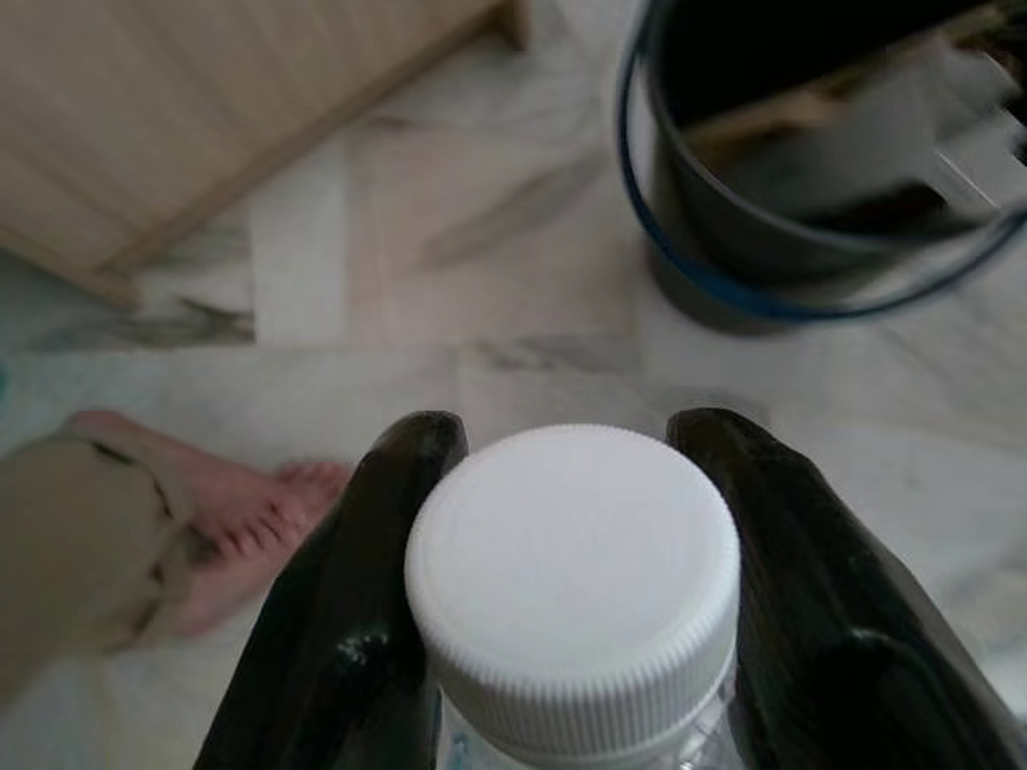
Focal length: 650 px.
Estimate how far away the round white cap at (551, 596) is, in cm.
5.9
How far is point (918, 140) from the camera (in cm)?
37.5
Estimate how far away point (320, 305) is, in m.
0.734
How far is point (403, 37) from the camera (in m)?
0.680
